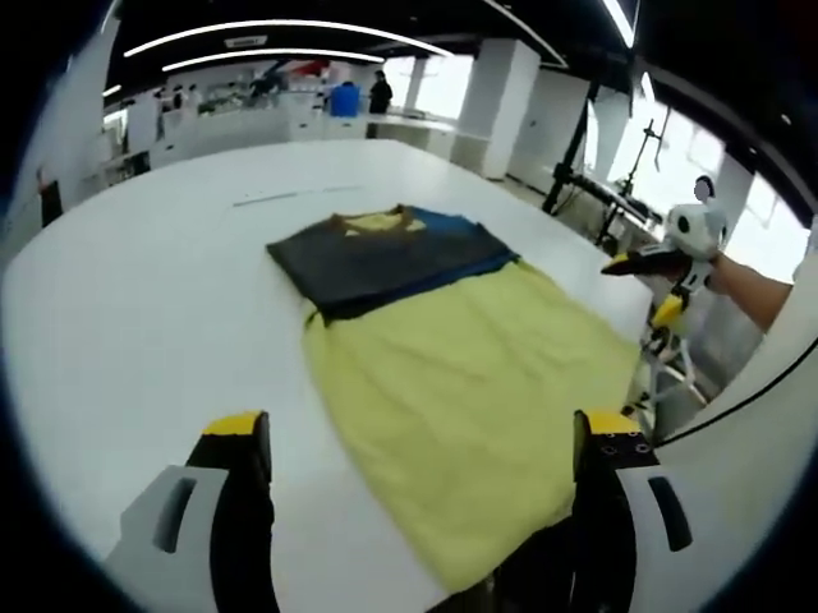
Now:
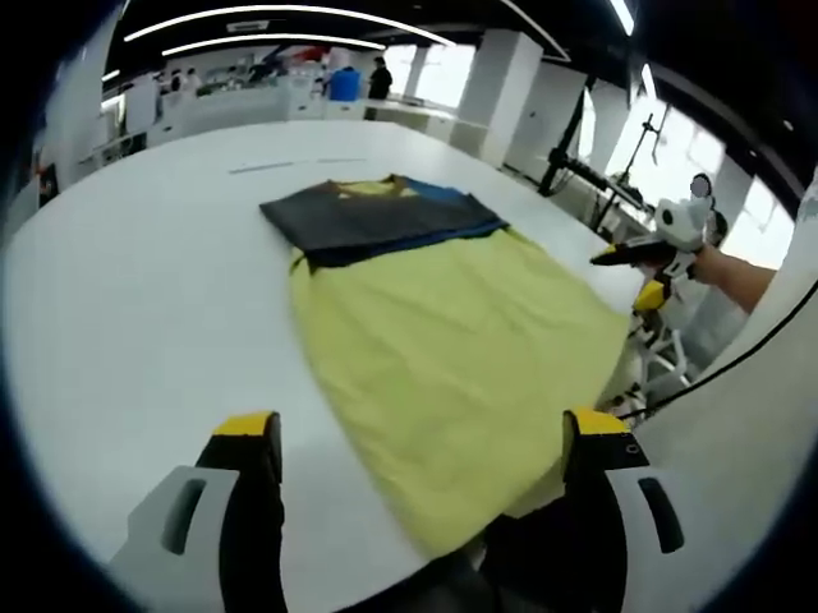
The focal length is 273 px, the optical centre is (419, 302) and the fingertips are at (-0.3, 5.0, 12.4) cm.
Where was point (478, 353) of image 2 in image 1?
[493, 402]
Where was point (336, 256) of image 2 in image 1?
[349, 306]
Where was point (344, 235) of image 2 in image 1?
[356, 284]
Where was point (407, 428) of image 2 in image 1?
[428, 484]
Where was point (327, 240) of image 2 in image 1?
[340, 291]
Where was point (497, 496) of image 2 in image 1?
[513, 535]
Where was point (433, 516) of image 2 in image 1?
[454, 557]
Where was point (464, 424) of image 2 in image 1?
[481, 475]
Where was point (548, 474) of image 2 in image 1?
[560, 511]
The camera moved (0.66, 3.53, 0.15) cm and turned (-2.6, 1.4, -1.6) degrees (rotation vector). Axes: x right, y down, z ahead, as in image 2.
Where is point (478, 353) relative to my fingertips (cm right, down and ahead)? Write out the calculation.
In image 1: (493, 402)
Lens distortion: too large to triangulate
Depth ≈ 21.3 cm
Right of the camera ≈ 4.8 cm
Down from the camera ≈ 4.1 cm
From the fingertips = (right, down, depth) − fingertips = (4.8, 4.1, 21.3) − (-0.3, 5.0, 12.4) = (5.1, -0.9, 8.9) cm
Between the fingers? no
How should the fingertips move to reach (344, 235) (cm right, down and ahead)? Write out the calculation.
In image 1: (356, 284)
Lens distortion: too large to triangulate
Depth ≈ 27.7 cm
Right of the camera ≈ -8.0 cm
Down from the camera ≈ -7.1 cm
From the fingertips = (right, down, depth) − fingertips = (-8.0, -7.1, 27.7) − (-0.3, 5.0, 12.4) = (-7.7, -12.1, 15.3) cm
Between the fingers? no
